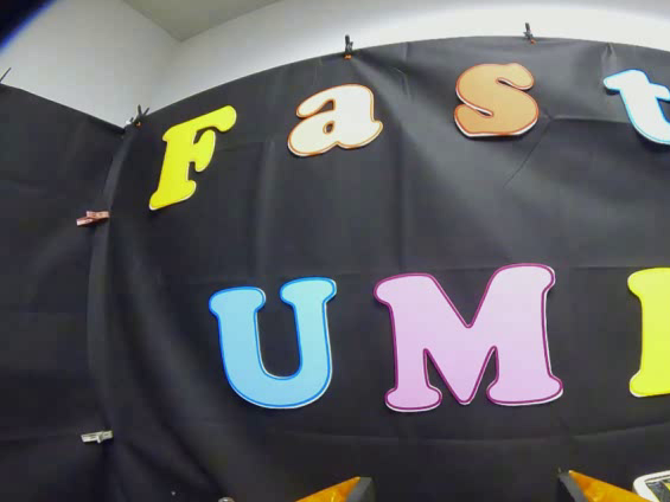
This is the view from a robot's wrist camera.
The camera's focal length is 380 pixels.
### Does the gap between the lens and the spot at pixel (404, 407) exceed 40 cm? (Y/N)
Y

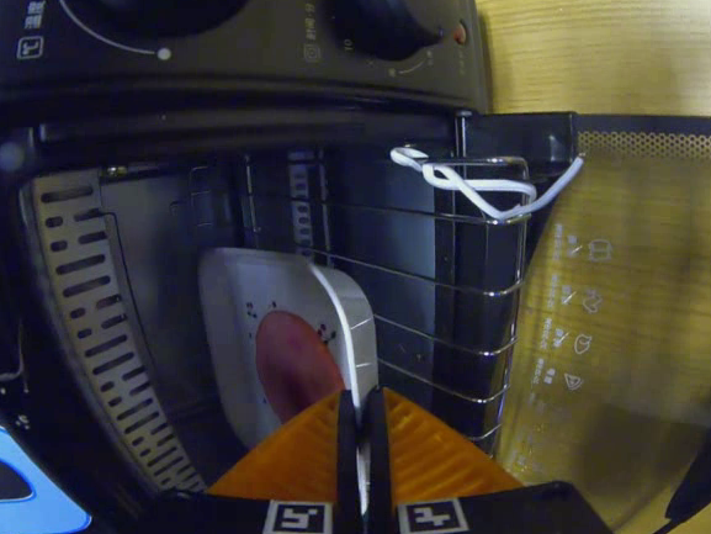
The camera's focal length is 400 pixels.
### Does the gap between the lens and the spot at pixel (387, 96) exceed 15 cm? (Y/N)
N

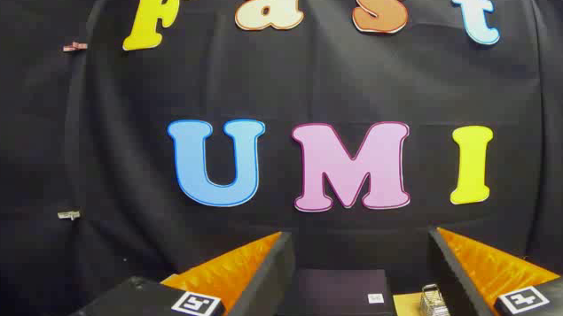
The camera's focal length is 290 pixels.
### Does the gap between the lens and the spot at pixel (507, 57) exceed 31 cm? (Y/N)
Y

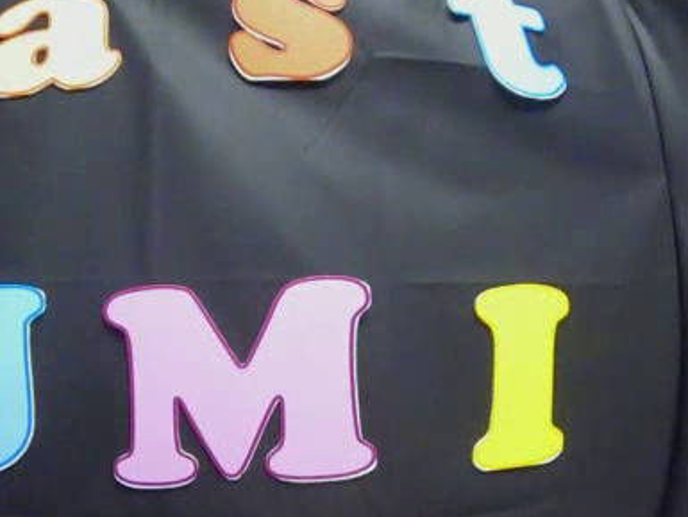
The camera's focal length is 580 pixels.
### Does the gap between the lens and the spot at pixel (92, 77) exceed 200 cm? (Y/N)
N

